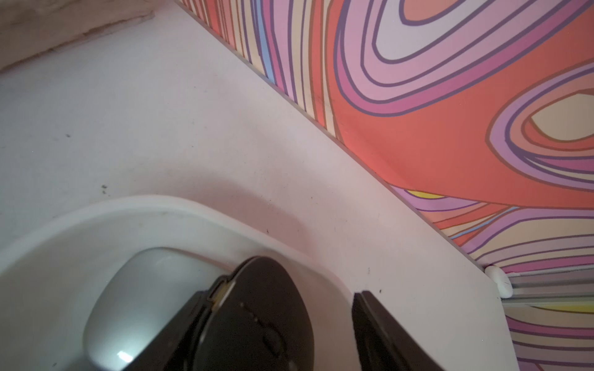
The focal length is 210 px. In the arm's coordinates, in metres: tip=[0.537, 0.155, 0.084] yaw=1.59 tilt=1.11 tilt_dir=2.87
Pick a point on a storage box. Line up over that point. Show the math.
Storage box: at (96, 212)
Going straight down, the gripper lands at: (238, 310)
Gap right in the picture ≈ -0.081 m
Gap up in the picture ≈ 0.025 m
Picture right, in the arm's axes = (cos(yaw), sin(yaw)) = (cos(1.59), sin(1.59)) = (-0.019, 1.000)
Picture up, in the arm's axes = (-sin(yaw), cos(yaw)) = (-1.000, -0.019)
Move = gap right · picture right + gap up · picture up = -0.081 · (-0.019, 1.000) + 0.025 · (-1.000, -0.019) = (-0.023, -0.081) m
New position = tip + move = (0.537, 0.155) + (-0.023, -0.081) = (0.514, 0.074) m
Length of the move = √((-0.023)² + (-0.081)²) = 0.084 m
Lined up before the move (within 0.02 m)? 0.084 ≥ 0.02, so no
